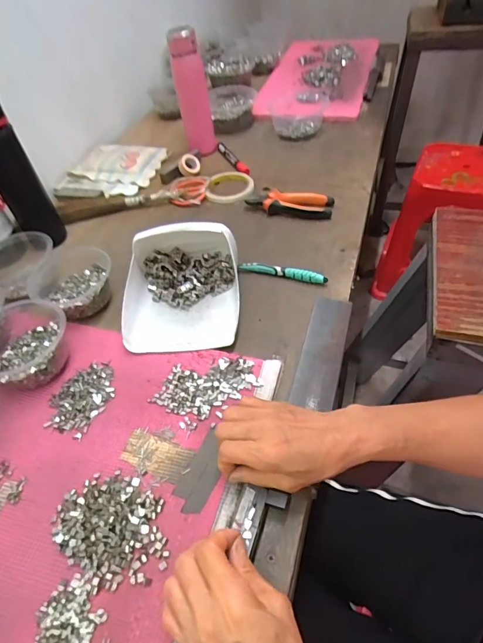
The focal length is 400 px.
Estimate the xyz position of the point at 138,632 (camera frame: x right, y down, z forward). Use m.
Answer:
(-0.083, 0.249, 0.319)

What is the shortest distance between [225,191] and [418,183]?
71.5 cm

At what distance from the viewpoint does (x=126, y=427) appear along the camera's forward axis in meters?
0.440

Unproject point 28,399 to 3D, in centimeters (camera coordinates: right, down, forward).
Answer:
(-25.4, 9.3, 47.5)

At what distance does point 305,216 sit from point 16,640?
24.86 inches

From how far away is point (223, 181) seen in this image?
76.9cm

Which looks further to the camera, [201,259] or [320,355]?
[201,259]

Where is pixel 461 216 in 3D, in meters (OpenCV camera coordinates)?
(0.385, -0.184, 0.696)

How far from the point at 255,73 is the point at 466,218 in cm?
76.7

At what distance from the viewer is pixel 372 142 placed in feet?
2.725

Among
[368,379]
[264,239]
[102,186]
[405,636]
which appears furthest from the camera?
[368,379]

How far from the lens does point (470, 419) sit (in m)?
0.361

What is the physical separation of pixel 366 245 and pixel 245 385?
1.381m

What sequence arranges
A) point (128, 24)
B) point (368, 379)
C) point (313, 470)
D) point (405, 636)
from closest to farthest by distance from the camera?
1. point (313, 470)
2. point (405, 636)
3. point (128, 24)
4. point (368, 379)

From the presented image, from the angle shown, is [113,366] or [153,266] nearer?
[113,366]

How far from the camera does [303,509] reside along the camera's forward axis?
383 millimetres

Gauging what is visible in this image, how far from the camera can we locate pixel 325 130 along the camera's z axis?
0.879m

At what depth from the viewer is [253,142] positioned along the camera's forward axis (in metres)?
0.860

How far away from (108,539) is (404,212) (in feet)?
3.941

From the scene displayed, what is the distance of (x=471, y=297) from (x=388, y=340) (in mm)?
428

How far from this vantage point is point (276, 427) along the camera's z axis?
0.344 metres

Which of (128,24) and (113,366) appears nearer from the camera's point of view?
(113,366)

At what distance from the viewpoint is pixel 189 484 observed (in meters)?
0.392
